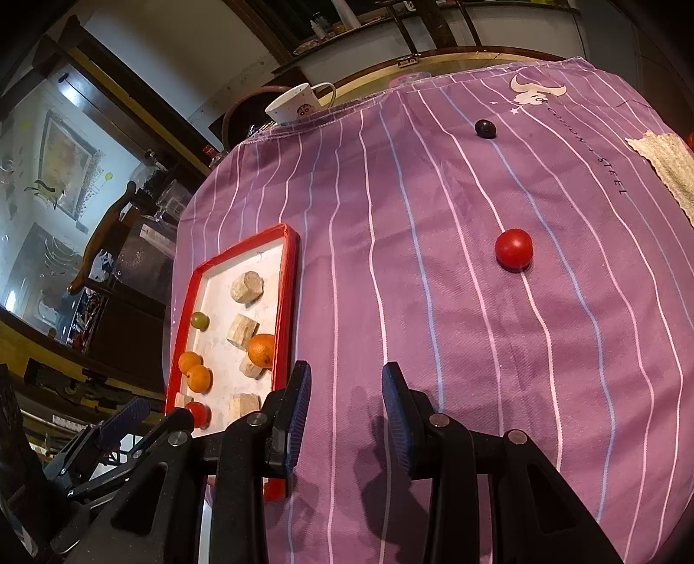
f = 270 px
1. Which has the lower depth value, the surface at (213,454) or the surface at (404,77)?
The surface at (213,454)
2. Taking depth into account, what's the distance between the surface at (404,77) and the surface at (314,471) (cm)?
69.9cm
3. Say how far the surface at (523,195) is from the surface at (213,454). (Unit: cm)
29.4cm
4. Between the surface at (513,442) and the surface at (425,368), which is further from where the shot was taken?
The surface at (425,368)
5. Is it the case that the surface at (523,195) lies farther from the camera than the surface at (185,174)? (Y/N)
N
